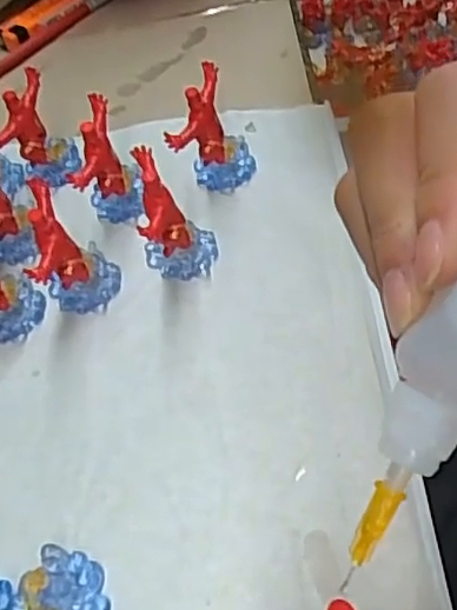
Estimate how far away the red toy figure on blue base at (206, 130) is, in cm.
35.5
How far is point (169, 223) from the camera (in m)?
0.299
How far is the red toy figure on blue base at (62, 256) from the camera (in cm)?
31.1
